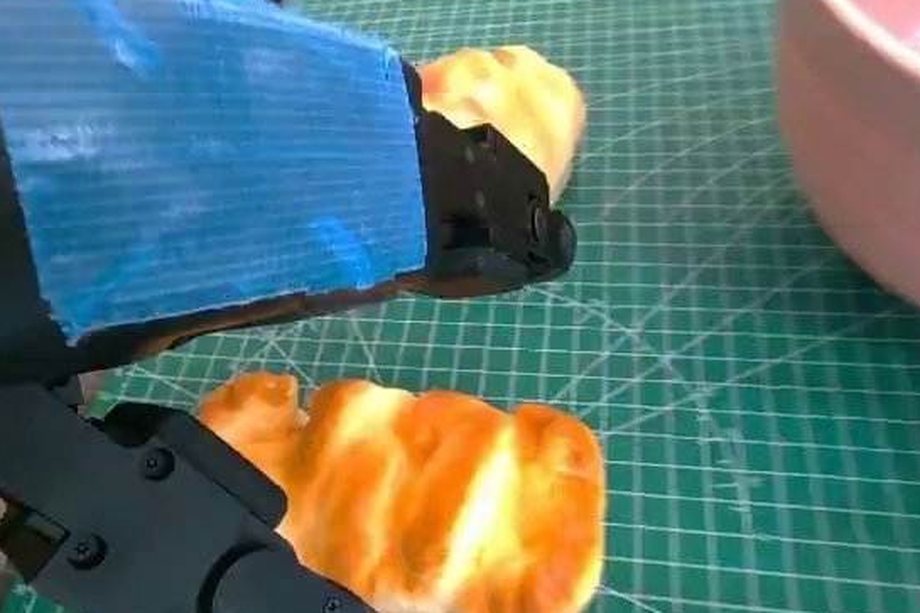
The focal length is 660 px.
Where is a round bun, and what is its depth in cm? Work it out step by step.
Location: (505, 103)
Edges: (448, 54), (576, 149)
Size in pixels = sqrt((576 - 448)**2 + (149 - 54)**2) = 159 px
Actual size ~ 5.5 cm
Distance = focal length * actual size / size in pixels = 660 * 5.5 / 159 = 22.8 cm
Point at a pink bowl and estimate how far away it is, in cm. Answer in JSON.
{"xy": [885, 137], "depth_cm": 14.5}
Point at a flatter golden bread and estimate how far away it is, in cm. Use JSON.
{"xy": [429, 500], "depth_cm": 14.7}
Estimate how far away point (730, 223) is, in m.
0.24
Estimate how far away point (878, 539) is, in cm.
17.2
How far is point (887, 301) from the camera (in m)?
0.21
